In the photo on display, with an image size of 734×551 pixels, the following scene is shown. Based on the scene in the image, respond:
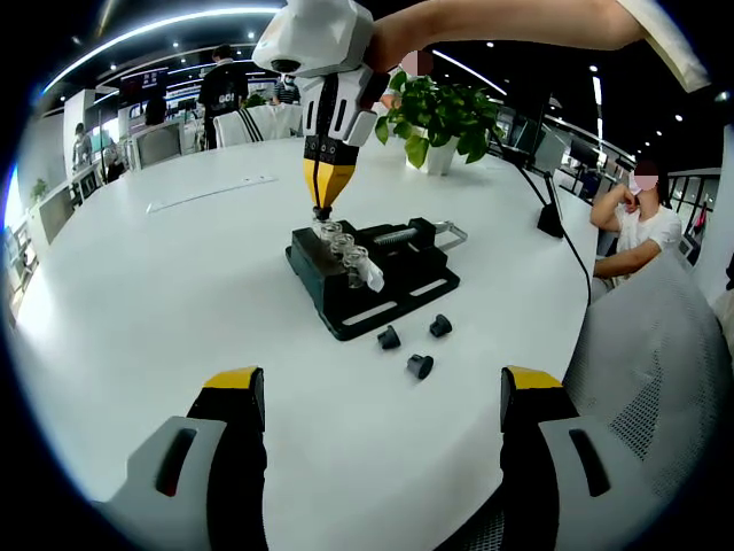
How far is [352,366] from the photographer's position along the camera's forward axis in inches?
6.57

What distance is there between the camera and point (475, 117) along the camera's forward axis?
508 millimetres

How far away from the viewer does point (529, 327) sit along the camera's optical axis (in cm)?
21.8

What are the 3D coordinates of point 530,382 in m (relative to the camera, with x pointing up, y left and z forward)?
(-0.051, -0.068, 0.083)

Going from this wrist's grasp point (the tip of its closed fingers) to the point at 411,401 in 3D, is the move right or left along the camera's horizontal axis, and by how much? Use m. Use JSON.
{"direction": "right", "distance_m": 0.020}

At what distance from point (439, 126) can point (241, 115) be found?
856 millimetres

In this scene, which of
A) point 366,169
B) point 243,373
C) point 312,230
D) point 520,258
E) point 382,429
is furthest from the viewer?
point 366,169

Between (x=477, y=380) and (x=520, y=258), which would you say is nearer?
(x=477, y=380)

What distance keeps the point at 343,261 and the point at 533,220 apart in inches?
21.09

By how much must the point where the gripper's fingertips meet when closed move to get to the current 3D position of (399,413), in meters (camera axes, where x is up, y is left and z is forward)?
(-0.040, -0.011, 0.025)

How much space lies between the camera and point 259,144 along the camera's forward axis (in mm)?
843

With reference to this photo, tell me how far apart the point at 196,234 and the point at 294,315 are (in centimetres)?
22.2

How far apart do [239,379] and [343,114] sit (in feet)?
0.604

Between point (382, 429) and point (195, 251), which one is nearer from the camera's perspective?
point (382, 429)

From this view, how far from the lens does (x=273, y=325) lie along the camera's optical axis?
185 mm

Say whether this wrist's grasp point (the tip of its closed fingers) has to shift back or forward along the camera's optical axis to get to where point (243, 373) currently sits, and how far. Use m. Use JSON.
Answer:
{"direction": "back", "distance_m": 0.027}

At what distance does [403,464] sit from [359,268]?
0.488 feet

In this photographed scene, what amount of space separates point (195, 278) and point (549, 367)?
37.6 cm

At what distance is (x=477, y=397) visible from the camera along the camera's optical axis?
15.3cm

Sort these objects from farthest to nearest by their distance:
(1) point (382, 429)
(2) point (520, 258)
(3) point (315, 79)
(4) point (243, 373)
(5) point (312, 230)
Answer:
1. (2) point (520, 258)
2. (5) point (312, 230)
3. (3) point (315, 79)
4. (1) point (382, 429)
5. (4) point (243, 373)

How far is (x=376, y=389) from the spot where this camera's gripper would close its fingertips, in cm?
4.8

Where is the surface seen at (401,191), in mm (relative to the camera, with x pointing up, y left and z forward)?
(161, -52, 496)

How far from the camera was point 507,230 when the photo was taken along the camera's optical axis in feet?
1.371

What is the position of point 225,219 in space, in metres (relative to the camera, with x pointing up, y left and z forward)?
(0.072, 0.234, 0.316)

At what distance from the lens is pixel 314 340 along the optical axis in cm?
18.1

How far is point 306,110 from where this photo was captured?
0.187 meters
